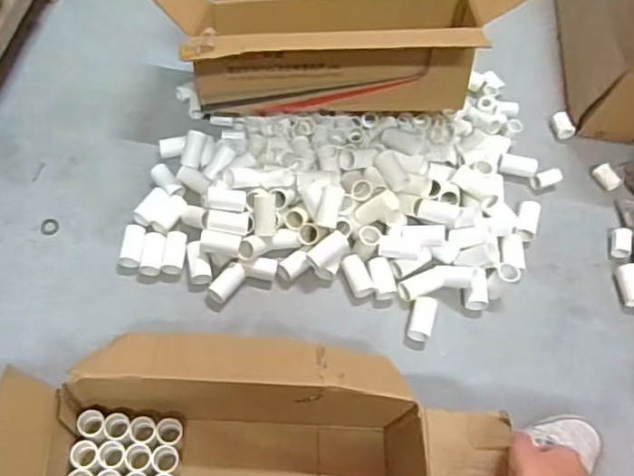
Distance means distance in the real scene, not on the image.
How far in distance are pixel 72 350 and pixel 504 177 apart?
0.693 m

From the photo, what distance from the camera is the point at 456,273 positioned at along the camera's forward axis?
79.7cm

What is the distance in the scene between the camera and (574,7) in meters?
1.089

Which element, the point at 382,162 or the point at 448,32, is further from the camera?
the point at 382,162

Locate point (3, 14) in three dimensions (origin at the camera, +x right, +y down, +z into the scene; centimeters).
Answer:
(-46.8, -33.1, 80.2)

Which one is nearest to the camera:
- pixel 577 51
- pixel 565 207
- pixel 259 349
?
pixel 259 349

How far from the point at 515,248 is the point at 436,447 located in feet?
1.241

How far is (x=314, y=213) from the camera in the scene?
2.577 ft

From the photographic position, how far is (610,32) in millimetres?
949

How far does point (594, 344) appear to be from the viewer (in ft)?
2.724

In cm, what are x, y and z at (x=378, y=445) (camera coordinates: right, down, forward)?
(7.0, 25.1, 68.0)

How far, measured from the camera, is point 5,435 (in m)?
0.451

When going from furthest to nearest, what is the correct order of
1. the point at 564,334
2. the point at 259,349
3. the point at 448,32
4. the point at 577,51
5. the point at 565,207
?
1. the point at 577,51
2. the point at 565,207
3. the point at 564,334
4. the point at 448,32
5. the point at 259,349

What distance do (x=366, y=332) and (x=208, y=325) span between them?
0.213 metres

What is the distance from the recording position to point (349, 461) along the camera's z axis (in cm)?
66.6

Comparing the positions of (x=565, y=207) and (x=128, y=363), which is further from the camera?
(x=565, y=207)

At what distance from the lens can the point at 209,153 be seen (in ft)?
2.744

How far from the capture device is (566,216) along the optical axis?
0.920 metres

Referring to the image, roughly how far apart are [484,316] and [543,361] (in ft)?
0.303

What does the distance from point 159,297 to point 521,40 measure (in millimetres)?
733

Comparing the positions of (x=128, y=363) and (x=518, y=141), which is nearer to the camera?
(x=128, y=363)

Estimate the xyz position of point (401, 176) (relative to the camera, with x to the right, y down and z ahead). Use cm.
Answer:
(11.0, -8.2, 81.6)

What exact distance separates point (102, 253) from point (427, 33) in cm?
50.7
